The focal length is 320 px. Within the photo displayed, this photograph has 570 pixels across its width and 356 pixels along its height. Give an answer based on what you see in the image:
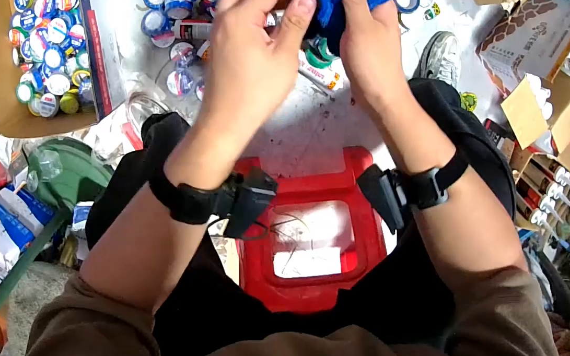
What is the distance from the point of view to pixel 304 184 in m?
0.94

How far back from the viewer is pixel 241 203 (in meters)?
0.28

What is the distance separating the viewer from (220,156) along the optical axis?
9.50 inches

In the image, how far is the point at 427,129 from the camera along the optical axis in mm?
269

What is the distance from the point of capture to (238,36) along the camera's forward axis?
211mm

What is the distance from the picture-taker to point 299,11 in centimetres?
22.9

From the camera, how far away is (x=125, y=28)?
0.69 meters

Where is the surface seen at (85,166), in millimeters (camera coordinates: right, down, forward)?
(-607, -26, 854)

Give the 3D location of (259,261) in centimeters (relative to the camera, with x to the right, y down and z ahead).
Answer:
(-4.8, 16.8, 63.0)

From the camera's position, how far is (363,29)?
228 millimetres

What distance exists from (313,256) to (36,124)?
996mm

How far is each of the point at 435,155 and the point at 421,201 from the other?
4.5 centimetres

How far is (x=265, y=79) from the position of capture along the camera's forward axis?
22.3 cm

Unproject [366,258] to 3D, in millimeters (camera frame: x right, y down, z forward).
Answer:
(169, 163, 631)

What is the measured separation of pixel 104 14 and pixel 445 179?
80.3 cm

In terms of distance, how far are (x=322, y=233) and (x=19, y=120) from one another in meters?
1.02
